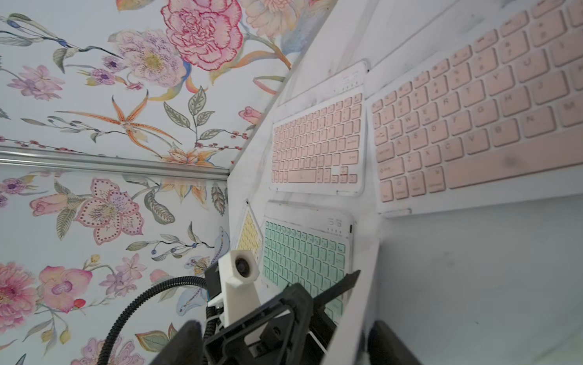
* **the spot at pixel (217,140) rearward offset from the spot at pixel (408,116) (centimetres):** 45.2
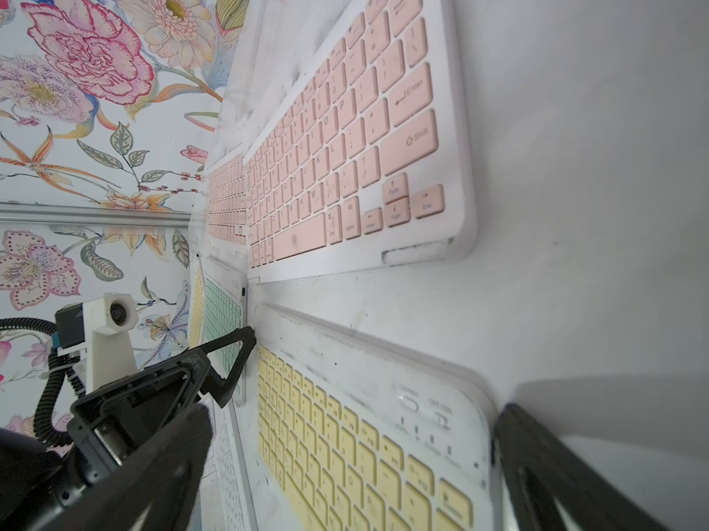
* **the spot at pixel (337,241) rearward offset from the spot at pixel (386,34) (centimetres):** 3.5
